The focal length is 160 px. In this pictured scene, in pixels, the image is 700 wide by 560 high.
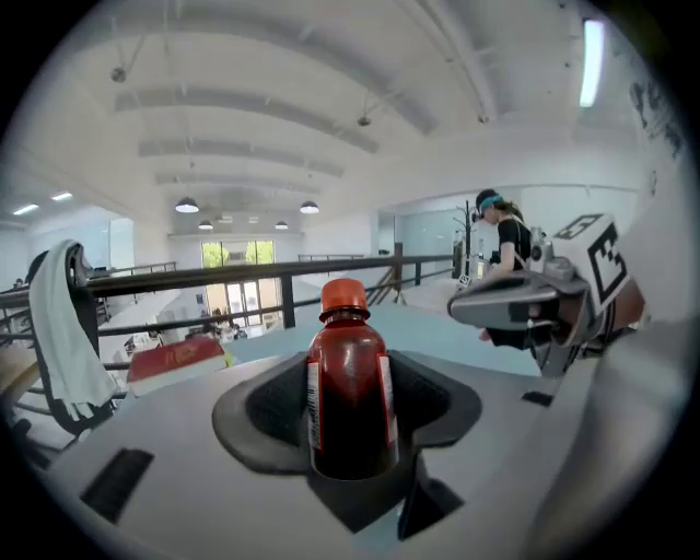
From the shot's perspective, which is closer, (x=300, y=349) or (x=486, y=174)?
(x=300, y=349)

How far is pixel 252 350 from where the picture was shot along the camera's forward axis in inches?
19.68

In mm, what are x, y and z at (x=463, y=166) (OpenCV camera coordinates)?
(2219, -2117, 2477)

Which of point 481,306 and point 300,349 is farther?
point 300,349

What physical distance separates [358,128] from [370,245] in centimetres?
308.3

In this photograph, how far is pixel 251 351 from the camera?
490 millimetres

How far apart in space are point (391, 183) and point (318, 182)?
8.749 ft

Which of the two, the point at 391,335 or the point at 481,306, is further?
the point at 391,335

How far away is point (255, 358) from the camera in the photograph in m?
0.457

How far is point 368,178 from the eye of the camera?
4346 mm

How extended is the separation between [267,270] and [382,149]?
4537 millimetres

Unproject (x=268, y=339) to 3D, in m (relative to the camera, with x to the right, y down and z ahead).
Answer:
(-0.314, 0.251, 0.584)

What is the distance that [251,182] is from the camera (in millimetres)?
4153

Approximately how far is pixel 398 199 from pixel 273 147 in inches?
132.40

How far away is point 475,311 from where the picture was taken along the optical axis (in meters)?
0.137

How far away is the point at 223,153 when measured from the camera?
2.694 meters

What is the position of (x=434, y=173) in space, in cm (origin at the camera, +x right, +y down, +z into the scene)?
(182.6, -217.9, 294.9)

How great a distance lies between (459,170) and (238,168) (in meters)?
5.346

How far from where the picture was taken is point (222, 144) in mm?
2591

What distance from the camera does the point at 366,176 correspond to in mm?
4349

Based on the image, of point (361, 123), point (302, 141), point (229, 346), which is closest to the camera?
point (229, 346)

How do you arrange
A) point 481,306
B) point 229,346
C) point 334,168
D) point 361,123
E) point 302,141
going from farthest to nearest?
point 334,168 → point 302,141 → point 361,123 → point 229,346 → point 481,306

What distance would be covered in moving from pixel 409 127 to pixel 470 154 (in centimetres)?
137.9
